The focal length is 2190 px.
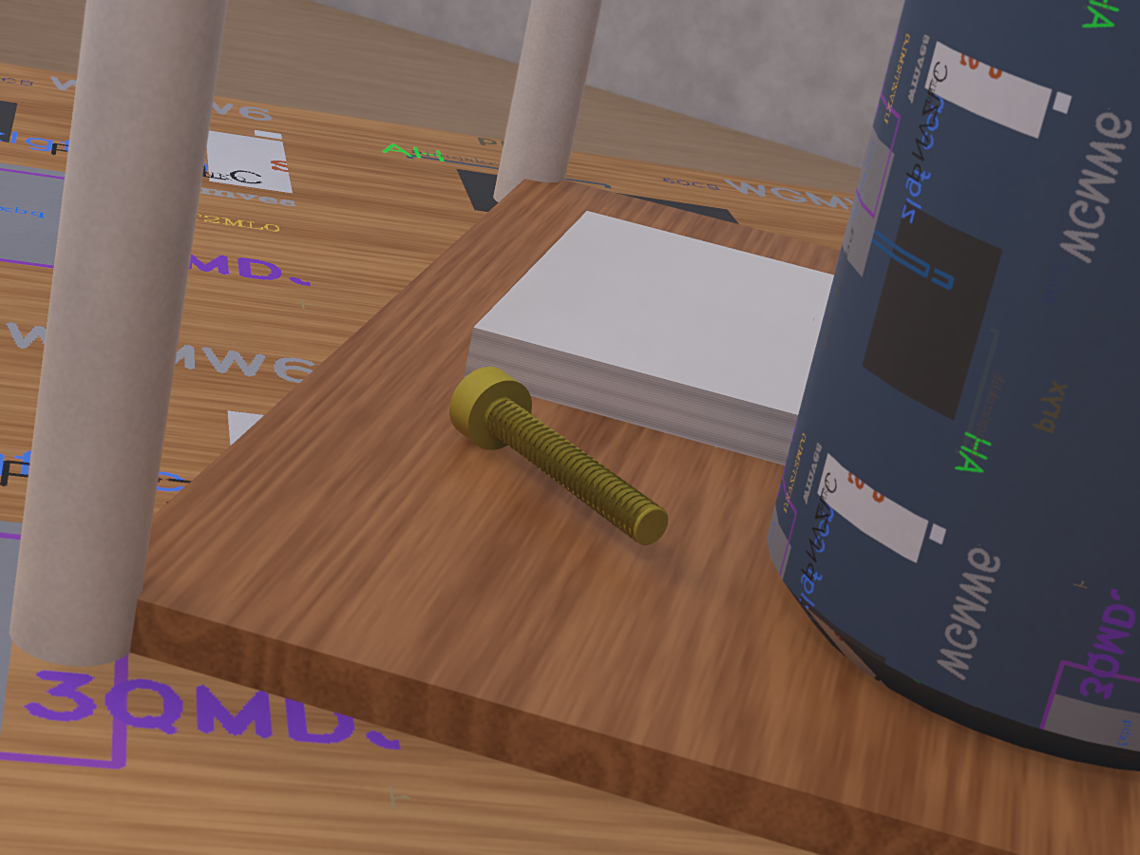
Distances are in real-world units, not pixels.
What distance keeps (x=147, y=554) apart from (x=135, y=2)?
7.5 cm

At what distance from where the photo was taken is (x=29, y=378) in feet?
1.109

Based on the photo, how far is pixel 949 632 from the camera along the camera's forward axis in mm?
267

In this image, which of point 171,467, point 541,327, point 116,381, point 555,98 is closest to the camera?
point 116,381

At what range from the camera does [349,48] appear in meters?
3.580

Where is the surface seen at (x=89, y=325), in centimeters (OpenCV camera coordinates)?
(-5.4, -1.1, 24.4)

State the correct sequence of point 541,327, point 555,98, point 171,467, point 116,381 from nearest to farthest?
point 116,381
point 171,467
point 541,327
point 555,98

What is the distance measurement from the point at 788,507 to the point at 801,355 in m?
0.085

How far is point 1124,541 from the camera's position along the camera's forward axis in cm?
25.6

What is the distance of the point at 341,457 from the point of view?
31.5 cm

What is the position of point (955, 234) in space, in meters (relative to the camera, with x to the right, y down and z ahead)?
(0.046, -0.023, 0.259)

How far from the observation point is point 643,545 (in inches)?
12.11

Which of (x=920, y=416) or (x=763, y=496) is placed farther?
(x=763, y=496)

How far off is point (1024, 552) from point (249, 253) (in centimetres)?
20.0

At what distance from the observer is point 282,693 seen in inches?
10.34

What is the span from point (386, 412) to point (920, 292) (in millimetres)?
101

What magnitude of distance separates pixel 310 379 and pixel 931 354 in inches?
4.51

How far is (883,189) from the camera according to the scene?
10.71 inches

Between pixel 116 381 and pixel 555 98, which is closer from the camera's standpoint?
pixel 116 381

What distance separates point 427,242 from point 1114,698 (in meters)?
0.217

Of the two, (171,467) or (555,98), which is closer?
(171,467)

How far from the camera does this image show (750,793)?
25.3 centimetres

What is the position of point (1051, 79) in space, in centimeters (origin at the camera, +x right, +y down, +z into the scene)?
(5.4, -3.9, 24.7)
